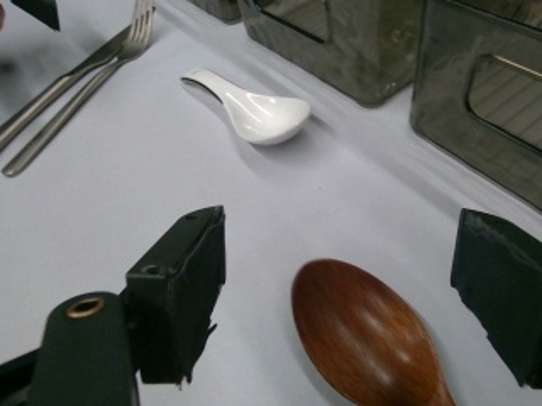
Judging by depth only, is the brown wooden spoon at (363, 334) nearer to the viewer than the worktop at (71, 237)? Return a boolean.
true
